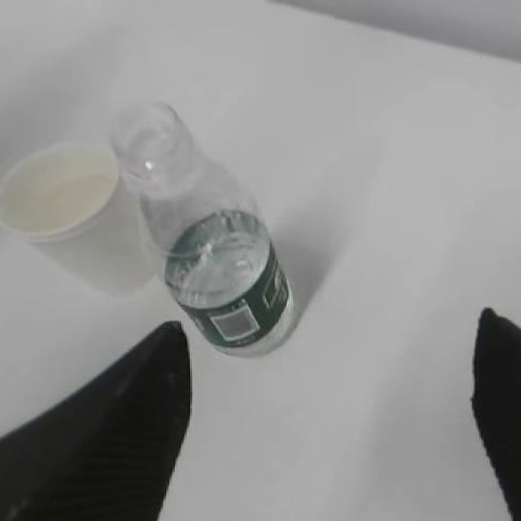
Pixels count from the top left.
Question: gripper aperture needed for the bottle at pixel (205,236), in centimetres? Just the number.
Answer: 6

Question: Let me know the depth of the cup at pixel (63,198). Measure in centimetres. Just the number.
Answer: 34

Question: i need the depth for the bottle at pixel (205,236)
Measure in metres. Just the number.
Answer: 0.25

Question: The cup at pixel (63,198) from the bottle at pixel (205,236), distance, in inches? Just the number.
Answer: 6

